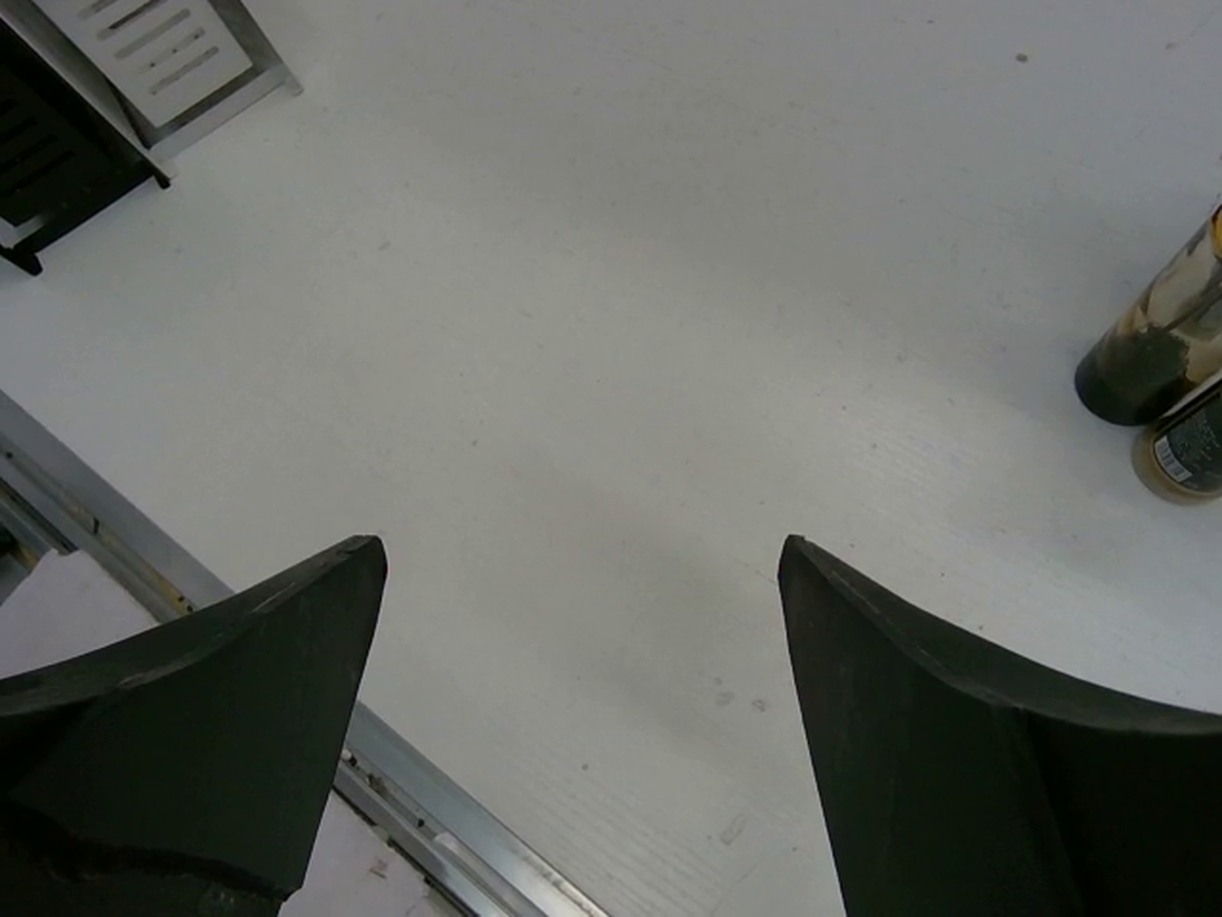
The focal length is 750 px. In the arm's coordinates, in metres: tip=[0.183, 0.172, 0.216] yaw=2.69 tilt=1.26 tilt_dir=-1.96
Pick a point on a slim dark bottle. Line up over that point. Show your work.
Slim dark bottle: at (1159, 352)
Where the gripper would land: (678, 667)
Offset right in the image ≈ 0.197 m
Offset up in the image ≈ 0.111 m
Image right, in the arm's axes = (cos(yaw), sin(yaw)) = (cos(2.69), sin(2.69)) = (-0.900, 0.436)
Image up, in the arm's axes = (-sin(yaw), cos(yaw)) = (-0.436, -0.900)
Move = offset right · image right + offset up · image up = 0.197 · (-0.900, 0.436) + 0.111 · (-0.436, -0.900) = (-0.226, -0.014) m
Target = tip + move = (0.183, 0.172) + (-0.226, -0.014) = (-0.043, 0.158) m
Length of the move = √((-0.226)² + (-0.014)²) = 0.226 m
Lined up already (within 0.02 m)? 0.226 ≥ 0.02, so no
